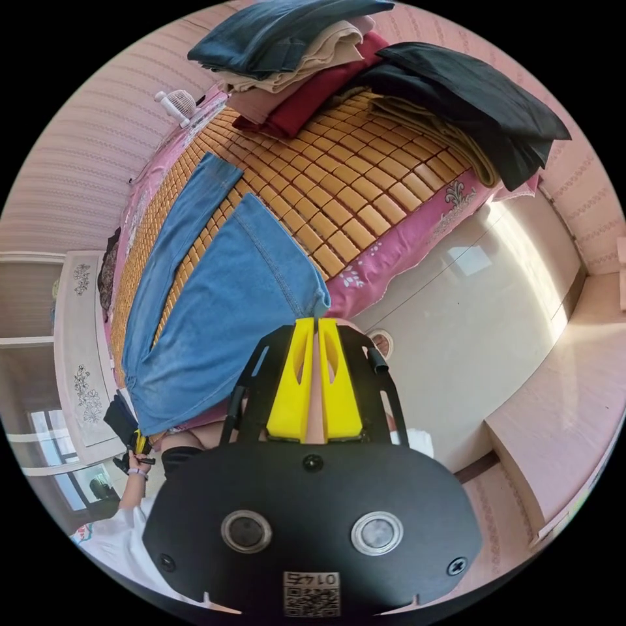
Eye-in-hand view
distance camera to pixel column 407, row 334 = 64.8 cm.
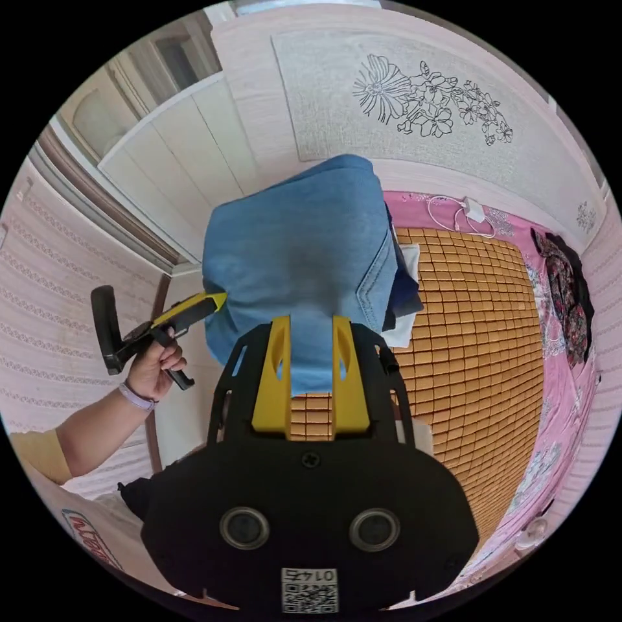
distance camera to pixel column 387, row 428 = 5.6 cm.
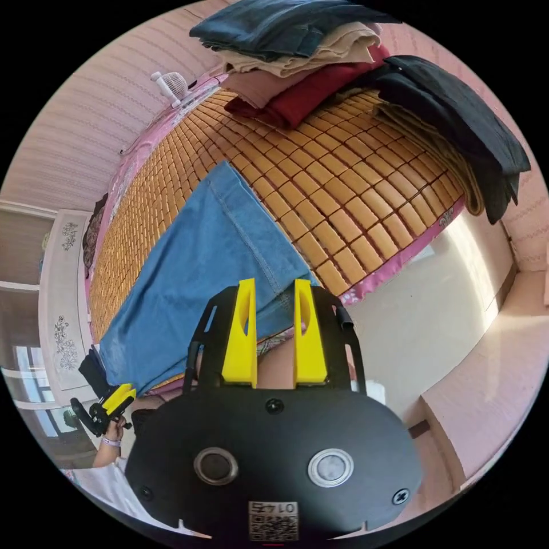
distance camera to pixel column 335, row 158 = 17.2 cm.
